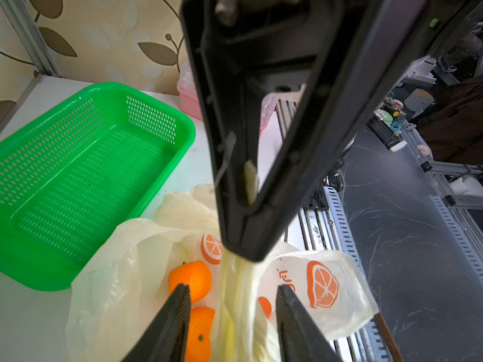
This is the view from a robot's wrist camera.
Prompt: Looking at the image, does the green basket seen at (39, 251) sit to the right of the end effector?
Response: No.

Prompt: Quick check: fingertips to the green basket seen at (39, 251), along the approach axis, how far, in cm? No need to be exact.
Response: 20

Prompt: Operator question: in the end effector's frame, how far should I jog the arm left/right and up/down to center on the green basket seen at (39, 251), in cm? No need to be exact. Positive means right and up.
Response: (-34, -17)

